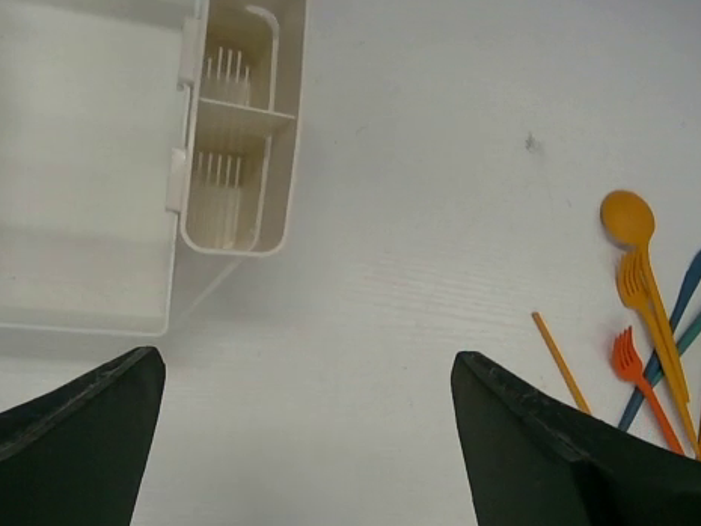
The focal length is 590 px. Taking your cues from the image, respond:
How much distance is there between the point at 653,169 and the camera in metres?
0.473

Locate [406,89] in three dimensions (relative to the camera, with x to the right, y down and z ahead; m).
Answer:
(0.038, -0.119, 0.413)

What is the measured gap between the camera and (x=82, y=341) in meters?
0.345

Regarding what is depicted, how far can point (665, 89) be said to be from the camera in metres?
0.479

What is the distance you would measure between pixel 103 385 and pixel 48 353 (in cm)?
26.4

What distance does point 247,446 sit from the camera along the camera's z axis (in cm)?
37.1

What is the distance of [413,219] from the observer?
0.411m

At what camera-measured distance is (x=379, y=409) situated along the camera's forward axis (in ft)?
1.307

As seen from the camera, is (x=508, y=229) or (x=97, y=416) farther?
(x=508, y=229)

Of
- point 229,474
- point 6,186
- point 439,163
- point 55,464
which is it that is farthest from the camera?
point 439,163

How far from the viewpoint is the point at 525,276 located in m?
0.435

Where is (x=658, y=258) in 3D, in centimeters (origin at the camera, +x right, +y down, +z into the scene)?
(24.2, -0.3, 47.1)

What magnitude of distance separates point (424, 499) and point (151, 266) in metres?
0.244

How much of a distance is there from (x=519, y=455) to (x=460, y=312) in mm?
324

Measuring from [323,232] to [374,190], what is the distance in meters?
0.046

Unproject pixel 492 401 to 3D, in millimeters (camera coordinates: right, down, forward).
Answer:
(28, 27, 115)

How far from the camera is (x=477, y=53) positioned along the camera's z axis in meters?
0.431

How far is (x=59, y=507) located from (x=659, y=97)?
512 millimetres

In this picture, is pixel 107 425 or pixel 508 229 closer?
pixel 107 425

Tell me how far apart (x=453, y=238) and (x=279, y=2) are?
0.690ft

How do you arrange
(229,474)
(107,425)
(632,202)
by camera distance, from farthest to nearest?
1. (632,202)
2. (229,474)
3. (107,425)

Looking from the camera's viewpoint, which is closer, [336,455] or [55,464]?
[55,464]

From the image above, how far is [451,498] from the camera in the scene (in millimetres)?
411
